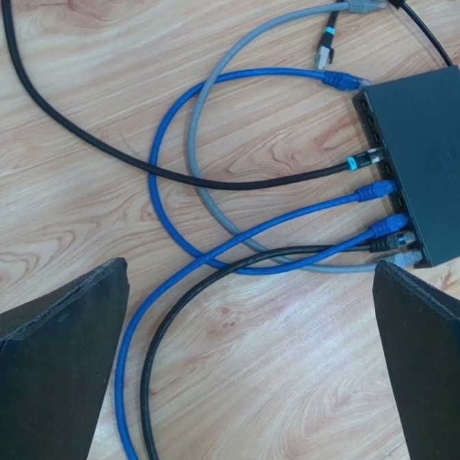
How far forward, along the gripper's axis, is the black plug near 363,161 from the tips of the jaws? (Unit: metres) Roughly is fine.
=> roughly 0.19 metres
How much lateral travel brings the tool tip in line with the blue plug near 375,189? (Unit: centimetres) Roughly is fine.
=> right: 10 centimetres
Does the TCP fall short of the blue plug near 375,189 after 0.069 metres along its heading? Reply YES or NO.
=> YES
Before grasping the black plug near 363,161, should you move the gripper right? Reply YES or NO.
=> YES
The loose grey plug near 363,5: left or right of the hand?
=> right
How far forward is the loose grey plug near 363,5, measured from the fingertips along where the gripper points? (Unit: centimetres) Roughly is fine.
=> roughly 32 centimetres
